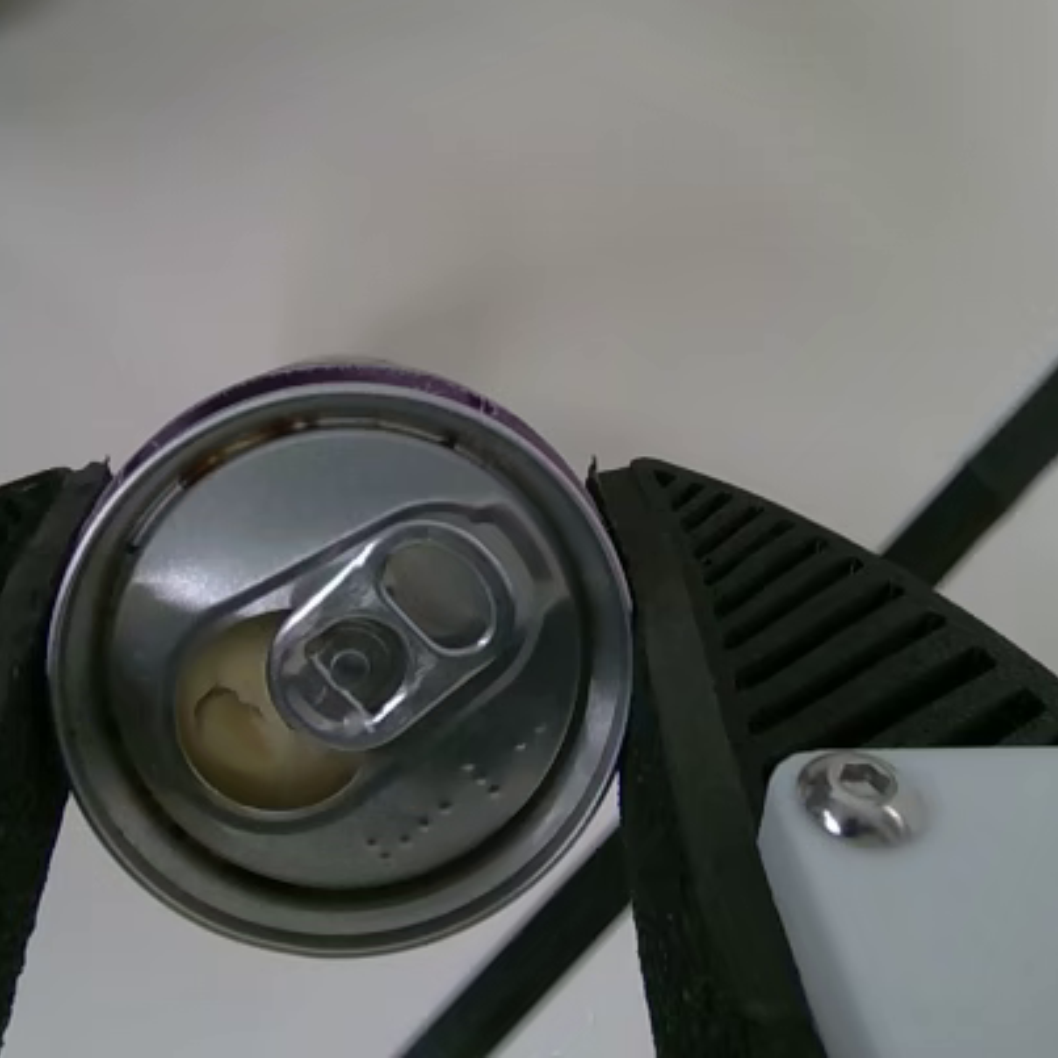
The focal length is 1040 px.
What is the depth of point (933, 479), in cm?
29.0
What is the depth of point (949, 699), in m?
0.077
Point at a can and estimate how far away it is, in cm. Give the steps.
Location: (342, 618)
Edge pixels: (339, 360), (339, 954)
Apparent size = 954 - 360 = 594 px
Actual size ≈ 5.5 cm
Depth = focal length × actual size / apparent size = 1040 × 5.5 / 594 = 9.6 cm
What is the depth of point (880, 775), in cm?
6.6
